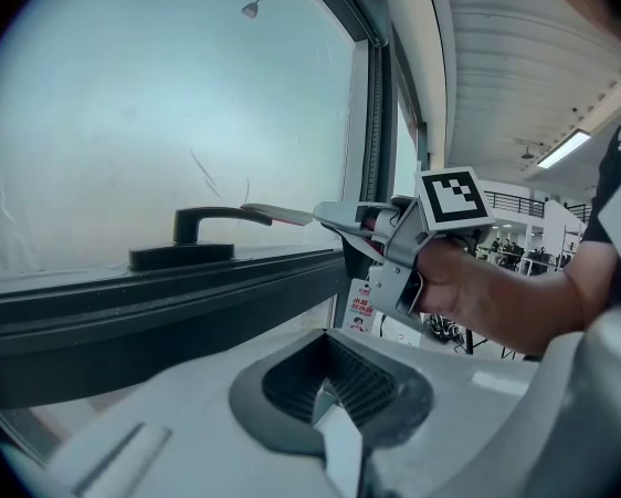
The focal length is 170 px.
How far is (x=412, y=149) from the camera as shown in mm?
1327

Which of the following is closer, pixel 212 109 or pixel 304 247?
pixel 212 109

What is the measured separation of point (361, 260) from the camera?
0.205 metres

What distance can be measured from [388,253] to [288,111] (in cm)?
30.8

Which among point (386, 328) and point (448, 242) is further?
point (386, 328)

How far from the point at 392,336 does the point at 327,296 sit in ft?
1.803

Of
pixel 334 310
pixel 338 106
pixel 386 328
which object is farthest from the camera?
pixel 386 328

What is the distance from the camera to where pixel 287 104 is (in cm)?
25.2

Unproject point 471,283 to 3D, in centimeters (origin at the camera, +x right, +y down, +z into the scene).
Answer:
(15.2, 3.4, 11.7)

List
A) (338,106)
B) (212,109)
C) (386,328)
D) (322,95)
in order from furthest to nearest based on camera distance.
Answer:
(386,328) → (338,106) → (322,95) → (212,109)

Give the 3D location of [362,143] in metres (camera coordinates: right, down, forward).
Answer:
(0.142, -0.295, 0.401)

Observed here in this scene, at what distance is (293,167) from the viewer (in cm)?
30.1

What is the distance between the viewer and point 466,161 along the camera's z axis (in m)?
2.217

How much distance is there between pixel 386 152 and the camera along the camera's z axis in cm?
40.5

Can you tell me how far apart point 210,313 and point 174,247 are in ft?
0.257

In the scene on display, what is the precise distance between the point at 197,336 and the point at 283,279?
0.408 feet

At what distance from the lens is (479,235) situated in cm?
13.2

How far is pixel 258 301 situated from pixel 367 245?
0.152 m

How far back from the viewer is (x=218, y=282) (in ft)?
0.561

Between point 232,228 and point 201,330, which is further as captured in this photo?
point 232,228

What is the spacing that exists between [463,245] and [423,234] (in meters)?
0.065

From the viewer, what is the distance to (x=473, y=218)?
0.358 feet

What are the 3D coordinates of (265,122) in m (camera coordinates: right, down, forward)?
(-0.077, -0.208, 0.232)
